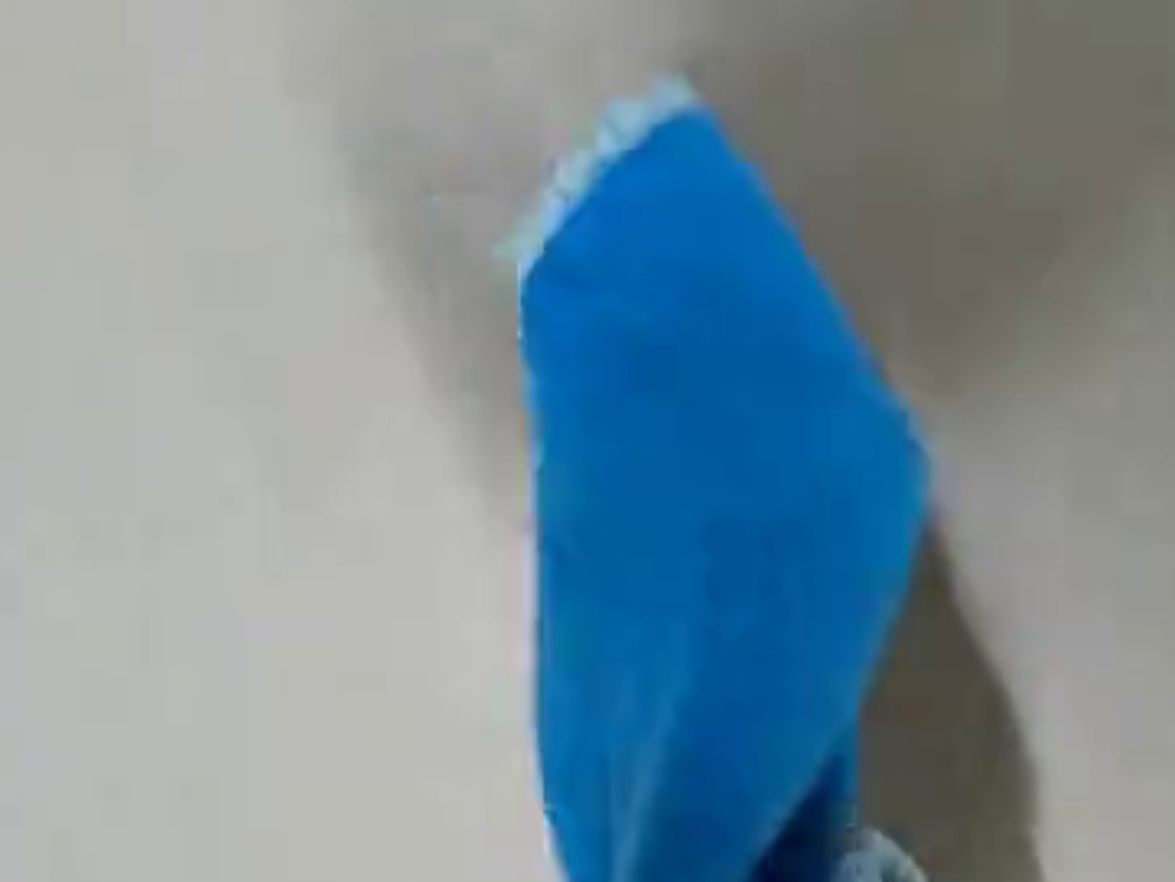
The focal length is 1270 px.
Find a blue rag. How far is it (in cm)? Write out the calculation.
Position in the image: (727, 450)
Edges: (537, 688), (887, 633)
Apparent span = √((887 − 537)² + (688 − 633)²) = 354 px
Real span ≈ 4.3 cm
Depth = focal length × real span / apparent span = 1270 × 4.3 / 354 = 15.4 cm
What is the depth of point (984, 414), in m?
0.201
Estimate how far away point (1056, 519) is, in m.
0.207
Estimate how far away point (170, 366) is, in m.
0.205
